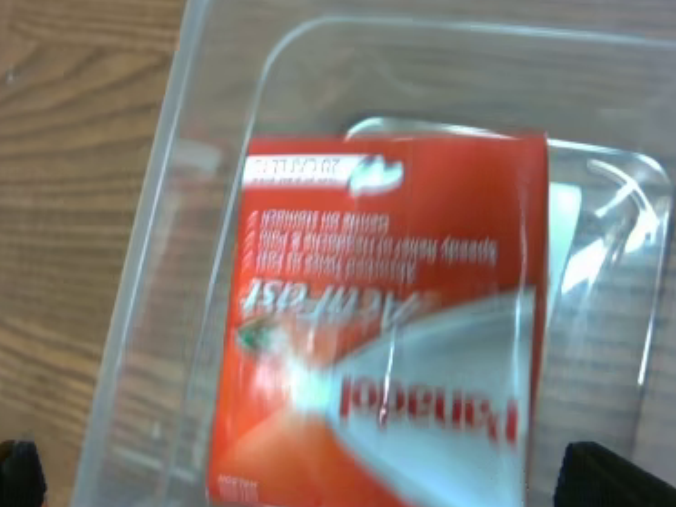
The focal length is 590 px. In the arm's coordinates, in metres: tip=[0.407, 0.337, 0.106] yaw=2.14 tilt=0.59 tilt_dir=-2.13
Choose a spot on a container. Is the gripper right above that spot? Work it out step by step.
Container: at (673, 49)
Spot straight below the gripper: (339, 431)
Offset right in the picture: about 0.094 m
Offset up in the picture: about 0.112 m
Picture right, in the arm's axes = (cos(yaw), sin(yaw)) = (cos(2.14), sin(2.14)) = (-0.539, 0.842)
Picture up, in the arm's axes = (-sin(yaw), cos(yaw)) = (-0.842, -0.539)
Move = offset right * picture right + offset up * picture up = 0.094 * (-0.539, 0.842) + 0.112 * (-0.842, -0.539) = (-0.145, 0.019) m
Goal = tip + move = (0.407, 0.337) + (-0.145, 0.019) = (0.262, 0.356) m
Length of the move = sqrt((-0.145)^2 + 0.019^2) = 0.146 m
Lined up (within 0.02 m)? 0.146 >= 0.02, so no
